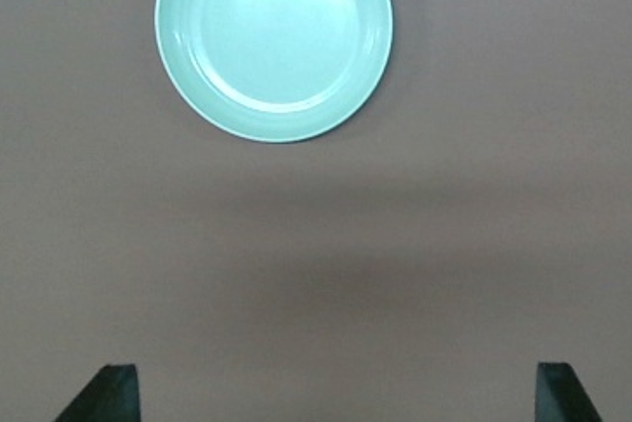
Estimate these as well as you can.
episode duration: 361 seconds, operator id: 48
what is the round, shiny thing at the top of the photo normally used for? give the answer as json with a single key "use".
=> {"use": "serving or holding food"}
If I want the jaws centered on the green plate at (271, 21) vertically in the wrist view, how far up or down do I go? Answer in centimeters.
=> Up: 11.3 cm
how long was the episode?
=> 361 seconds
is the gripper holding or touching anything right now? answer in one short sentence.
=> the gripper doesn't seem to be holding anything.
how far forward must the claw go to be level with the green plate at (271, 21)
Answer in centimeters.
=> About 42.4 cm
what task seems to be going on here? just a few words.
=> maybe reaching for a plate
